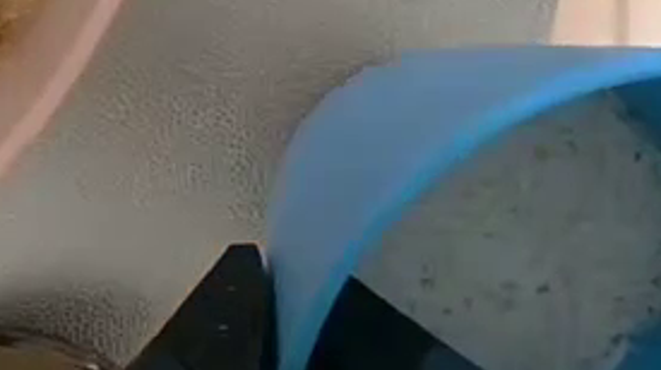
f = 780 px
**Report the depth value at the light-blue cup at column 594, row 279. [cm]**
It's 14.5cm away.

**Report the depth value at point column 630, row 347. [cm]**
It's 14.2cm away.

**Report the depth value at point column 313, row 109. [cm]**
It's 18.3cm away.

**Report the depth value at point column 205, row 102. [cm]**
It's 17.5cm away.

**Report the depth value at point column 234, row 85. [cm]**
It's 17.6cm away.

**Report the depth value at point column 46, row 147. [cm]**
It's 16.7cm away.

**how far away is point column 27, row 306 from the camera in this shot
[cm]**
Somewhere near 17.4cm.

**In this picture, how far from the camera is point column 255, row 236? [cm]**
Roughly 18.5cm.

